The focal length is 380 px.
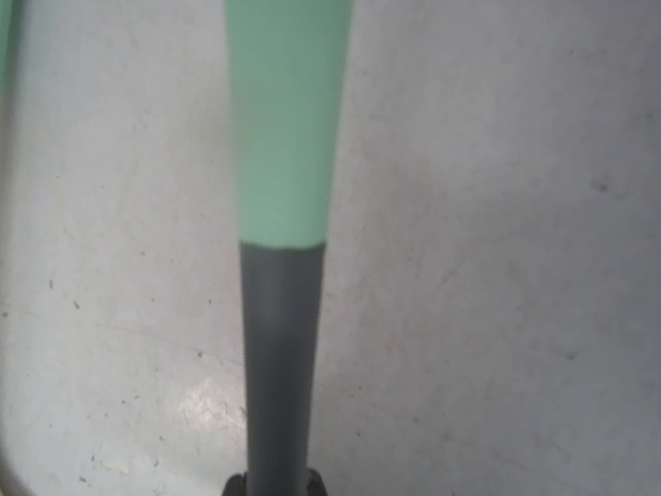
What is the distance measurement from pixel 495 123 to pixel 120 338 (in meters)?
0.106

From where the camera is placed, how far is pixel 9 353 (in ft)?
0.328

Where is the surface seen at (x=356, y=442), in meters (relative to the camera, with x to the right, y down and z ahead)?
(0.006, 0.047, 0.097)

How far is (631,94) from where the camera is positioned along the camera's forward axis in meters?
0.088

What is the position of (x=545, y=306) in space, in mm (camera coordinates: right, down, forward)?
(47, 13, 91)

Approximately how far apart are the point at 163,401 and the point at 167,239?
0.043 metres

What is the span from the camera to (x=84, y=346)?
9.8 cm

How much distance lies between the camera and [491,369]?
3.65 inches

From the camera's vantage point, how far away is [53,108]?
9.4cm

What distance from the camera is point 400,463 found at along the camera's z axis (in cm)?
9.6

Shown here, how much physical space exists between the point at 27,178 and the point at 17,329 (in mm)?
42

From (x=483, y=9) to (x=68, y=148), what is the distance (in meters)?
0.104

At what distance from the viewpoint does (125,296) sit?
0.316 feet

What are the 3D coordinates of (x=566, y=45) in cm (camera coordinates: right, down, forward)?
(4.7, -3.8, 8.8)

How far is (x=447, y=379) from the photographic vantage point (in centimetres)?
9.4

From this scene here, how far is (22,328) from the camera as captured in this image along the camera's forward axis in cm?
9.9

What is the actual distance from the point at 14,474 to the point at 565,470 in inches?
6.23

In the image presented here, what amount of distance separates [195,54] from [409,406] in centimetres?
9.6
